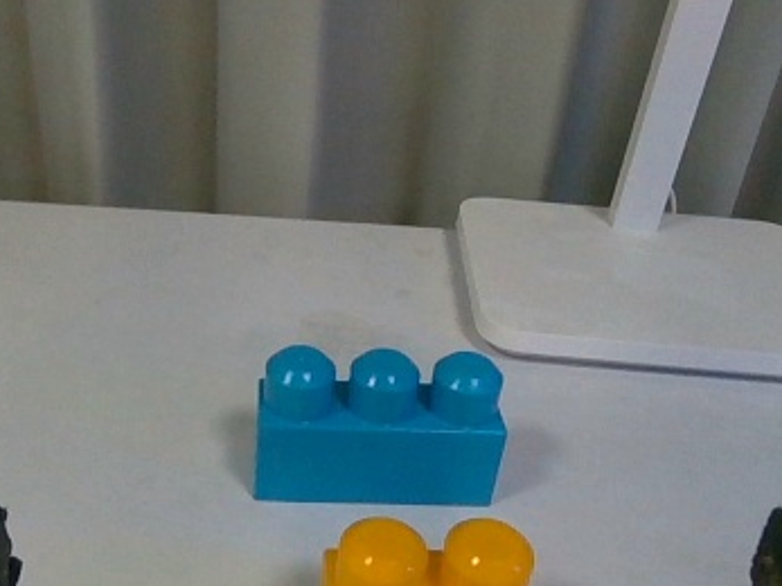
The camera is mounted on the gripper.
Operator: What forward distance along the tool axis separates the fingertips from the three-stud blue brick? Round it.
Robot: 21 cm
